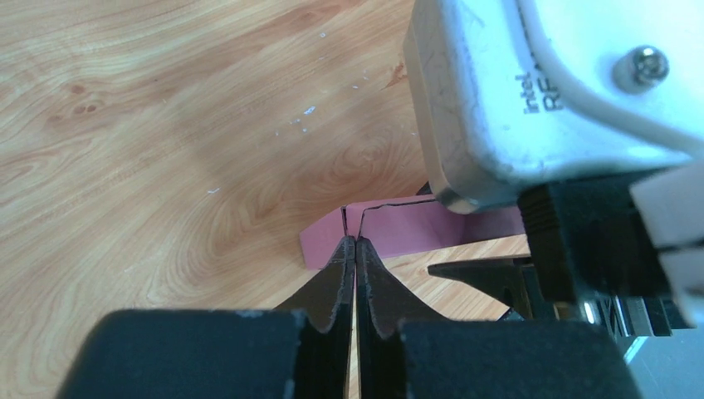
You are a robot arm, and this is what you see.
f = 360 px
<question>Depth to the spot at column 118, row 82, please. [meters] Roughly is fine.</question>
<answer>0.19 metres</answer>
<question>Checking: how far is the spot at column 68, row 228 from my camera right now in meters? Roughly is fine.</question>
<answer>0.18 metres</answer>
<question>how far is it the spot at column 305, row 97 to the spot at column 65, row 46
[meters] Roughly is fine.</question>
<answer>0.13 metres</answer>
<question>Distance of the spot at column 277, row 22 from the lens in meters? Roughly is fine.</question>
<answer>0.23 metres</answer>
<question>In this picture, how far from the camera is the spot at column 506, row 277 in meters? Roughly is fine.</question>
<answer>0.14 metres</answer>
